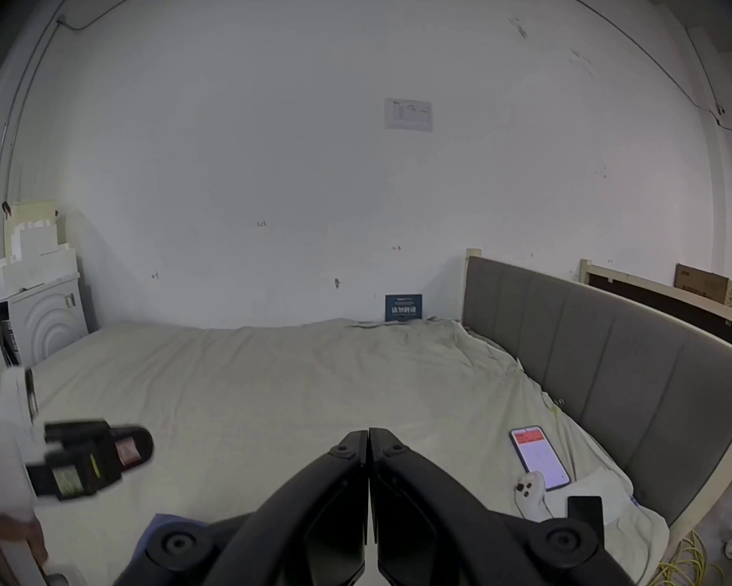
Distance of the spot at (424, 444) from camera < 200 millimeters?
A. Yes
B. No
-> B. No
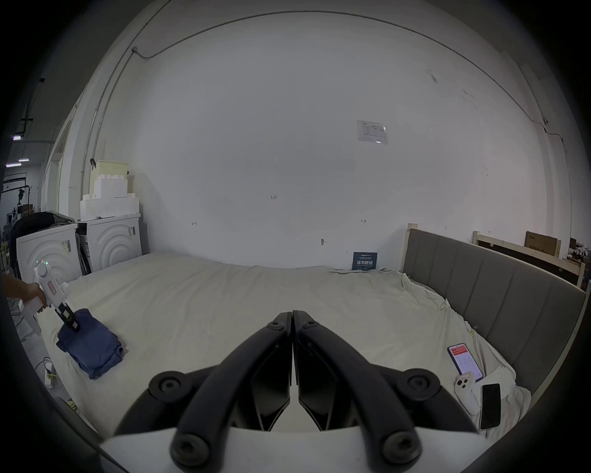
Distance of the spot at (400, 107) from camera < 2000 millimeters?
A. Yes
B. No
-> A. Yes
